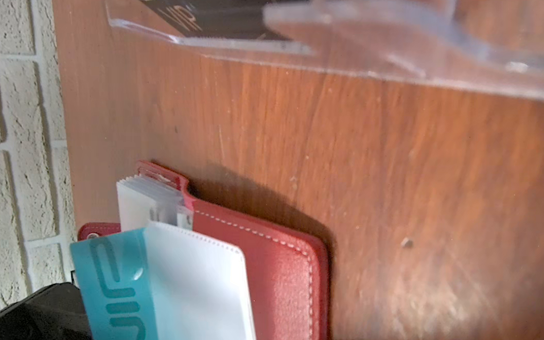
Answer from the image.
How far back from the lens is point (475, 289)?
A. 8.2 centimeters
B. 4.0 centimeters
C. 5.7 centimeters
C.
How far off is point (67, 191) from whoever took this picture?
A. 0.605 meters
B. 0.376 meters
A.
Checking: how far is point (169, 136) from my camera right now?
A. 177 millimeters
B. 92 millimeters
A.
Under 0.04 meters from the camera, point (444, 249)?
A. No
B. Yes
A.
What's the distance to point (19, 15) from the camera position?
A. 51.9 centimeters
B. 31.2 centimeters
A.
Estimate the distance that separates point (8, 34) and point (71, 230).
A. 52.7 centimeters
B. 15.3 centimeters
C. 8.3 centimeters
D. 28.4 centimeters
D.
